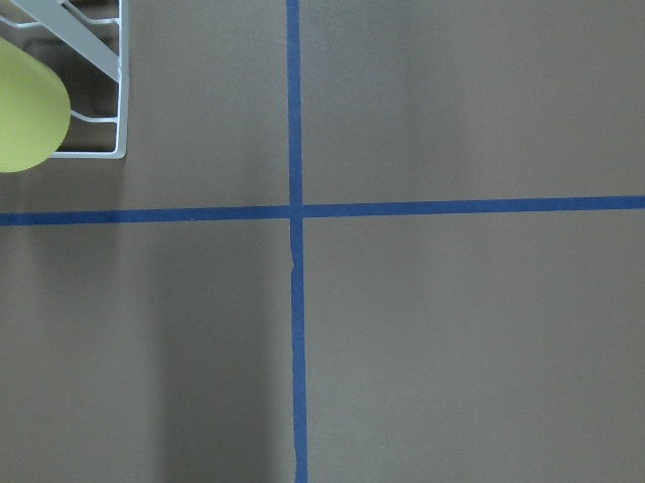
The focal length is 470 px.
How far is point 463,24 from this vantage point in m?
0.366

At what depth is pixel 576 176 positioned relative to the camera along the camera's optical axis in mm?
359

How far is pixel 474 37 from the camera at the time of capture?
36.5 centimetres

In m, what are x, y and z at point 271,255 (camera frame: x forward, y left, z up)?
(0.363, 0.041, -0.012)

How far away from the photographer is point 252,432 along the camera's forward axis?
0.358 metres

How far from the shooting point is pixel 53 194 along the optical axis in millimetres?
368

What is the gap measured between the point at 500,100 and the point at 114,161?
306 millimetres

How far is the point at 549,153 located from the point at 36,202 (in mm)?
404

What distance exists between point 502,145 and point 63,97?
30.9cm

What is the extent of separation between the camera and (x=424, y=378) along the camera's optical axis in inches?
14.05

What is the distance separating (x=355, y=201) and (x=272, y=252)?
0.075 meters

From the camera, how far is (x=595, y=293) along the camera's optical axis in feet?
1.169

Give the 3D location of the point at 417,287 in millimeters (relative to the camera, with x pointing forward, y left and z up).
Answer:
(359, -72, -37)

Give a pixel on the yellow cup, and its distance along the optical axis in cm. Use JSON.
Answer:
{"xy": [25, 115], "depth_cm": 25.5}

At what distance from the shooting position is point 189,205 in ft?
1.199
